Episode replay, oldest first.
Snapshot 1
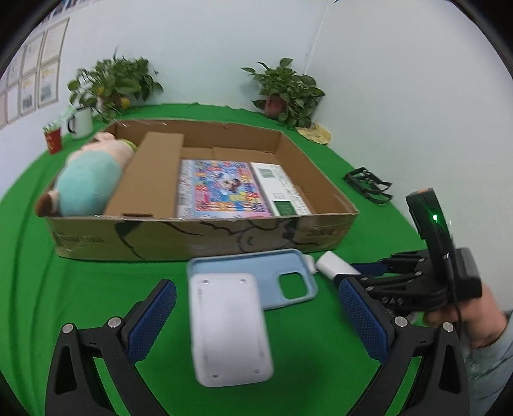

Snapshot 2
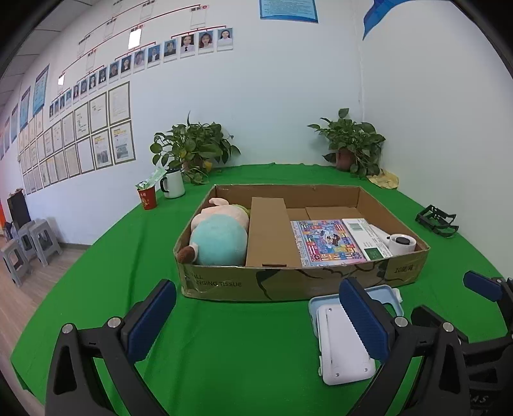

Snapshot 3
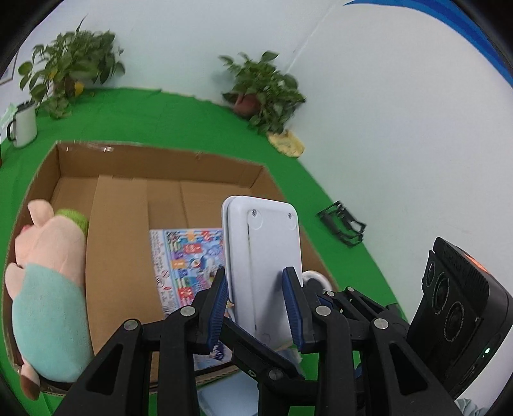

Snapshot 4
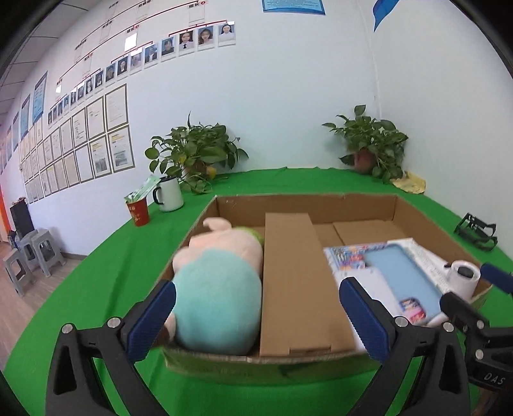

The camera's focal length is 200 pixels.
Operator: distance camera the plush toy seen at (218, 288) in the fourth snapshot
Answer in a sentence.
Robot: Its depth is about 0.144 m.
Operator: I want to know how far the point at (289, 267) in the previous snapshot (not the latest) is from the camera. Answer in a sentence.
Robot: The depth is 0.122 m.
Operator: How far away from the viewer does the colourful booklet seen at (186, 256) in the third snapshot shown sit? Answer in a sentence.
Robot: It's 0.241 m away.
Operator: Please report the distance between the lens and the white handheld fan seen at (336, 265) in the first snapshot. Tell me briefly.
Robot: About 0.240 m from the camera.
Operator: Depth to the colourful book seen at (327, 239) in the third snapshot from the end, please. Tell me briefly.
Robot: Depth: 0.363 m.
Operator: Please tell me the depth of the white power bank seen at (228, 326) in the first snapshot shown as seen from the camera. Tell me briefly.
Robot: Roughly 0.147 m.
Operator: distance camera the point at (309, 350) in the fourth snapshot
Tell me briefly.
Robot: About 0.117 m.
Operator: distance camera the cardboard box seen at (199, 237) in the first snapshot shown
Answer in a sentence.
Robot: The cardboard box seen at (199, 237) in the first snapshot shown sits about 0.191 m away.
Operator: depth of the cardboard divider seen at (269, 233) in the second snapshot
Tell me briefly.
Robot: 0.339 m from the camera.
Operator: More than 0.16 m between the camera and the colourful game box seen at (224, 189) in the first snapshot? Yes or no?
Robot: yes
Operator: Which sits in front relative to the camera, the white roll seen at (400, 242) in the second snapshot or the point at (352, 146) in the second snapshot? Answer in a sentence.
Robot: It's the white roll seen at (400, 242) in the second snapshot.
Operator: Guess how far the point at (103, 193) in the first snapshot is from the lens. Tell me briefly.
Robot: Maybe 0.167 m.
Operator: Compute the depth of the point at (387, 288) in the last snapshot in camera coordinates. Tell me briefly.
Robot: Approximately 0.185 m.
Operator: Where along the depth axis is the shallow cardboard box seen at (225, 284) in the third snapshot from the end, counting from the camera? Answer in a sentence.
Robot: The shallow cardboard box seen at (225, 284) in the third snapshot from the end sits about 0.267 m away.
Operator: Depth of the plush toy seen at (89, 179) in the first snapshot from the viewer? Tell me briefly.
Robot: 0.153 m from the camera.
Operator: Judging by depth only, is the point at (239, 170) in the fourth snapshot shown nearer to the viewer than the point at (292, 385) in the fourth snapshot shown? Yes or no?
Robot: no
